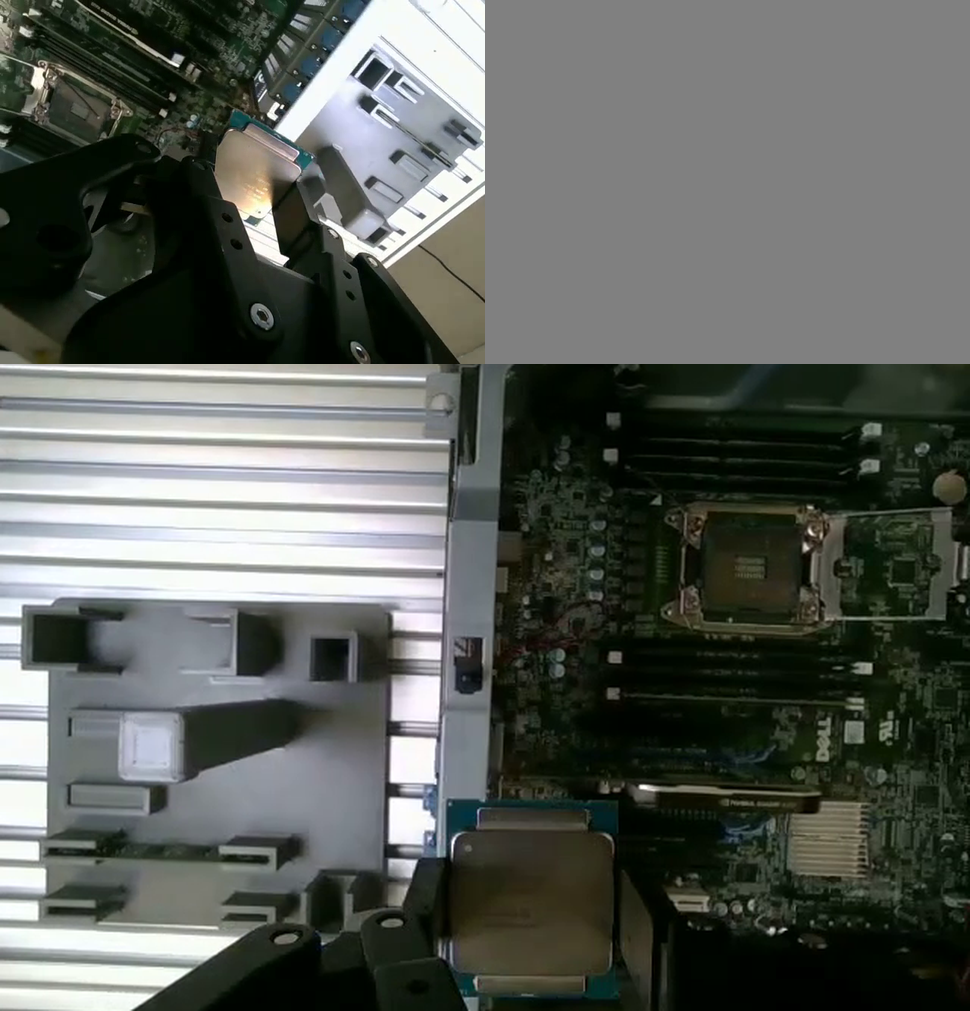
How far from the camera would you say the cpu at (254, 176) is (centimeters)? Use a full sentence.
The picture puts the cpu at (254, 176) at a depth of 14.6 centimeters.
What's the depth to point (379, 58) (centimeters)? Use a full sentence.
The scene depth at point (379, 58) is 29.6 centimeters.
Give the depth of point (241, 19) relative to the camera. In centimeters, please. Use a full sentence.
Point (241, 19) sits 29.0 centimeters from the camera.
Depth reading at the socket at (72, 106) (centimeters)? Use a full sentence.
The scene depth at the socket at (72, 106) is 33.2 centimeters.
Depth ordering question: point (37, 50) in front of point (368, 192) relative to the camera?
Yes.
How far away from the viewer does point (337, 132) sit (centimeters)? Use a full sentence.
In camera coordinates, point (337, 132) has a depth of 37.4 centimeters.
